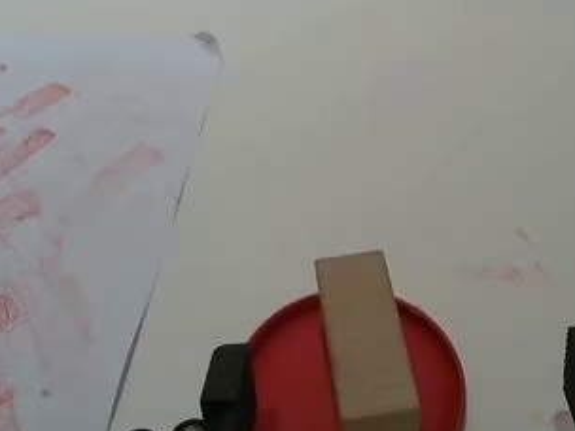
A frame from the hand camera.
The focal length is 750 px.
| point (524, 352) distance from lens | 22 cm. |
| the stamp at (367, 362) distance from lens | 18 cm. |
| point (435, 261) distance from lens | 24 cm. |
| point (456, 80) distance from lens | 30 cm. |
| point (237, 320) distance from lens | 23 cm. |
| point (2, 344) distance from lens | 24 cm. |
